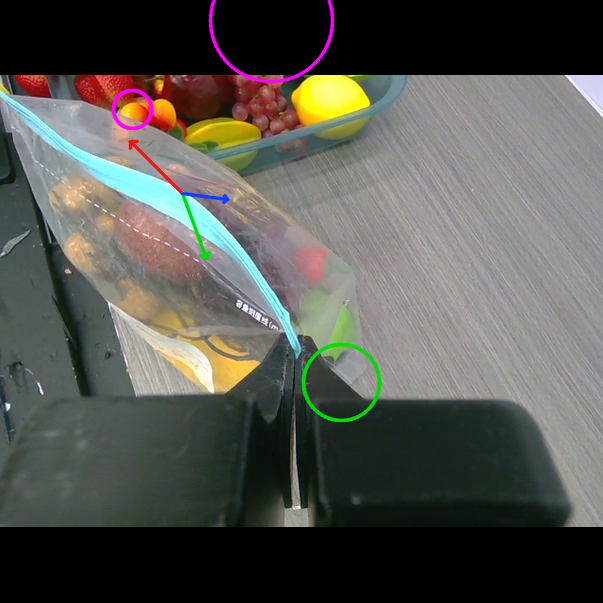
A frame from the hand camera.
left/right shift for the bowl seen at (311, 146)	1 cm to the right
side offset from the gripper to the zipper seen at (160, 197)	6 cm to the left
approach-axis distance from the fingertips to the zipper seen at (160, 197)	5 cm
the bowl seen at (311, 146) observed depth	42 cm
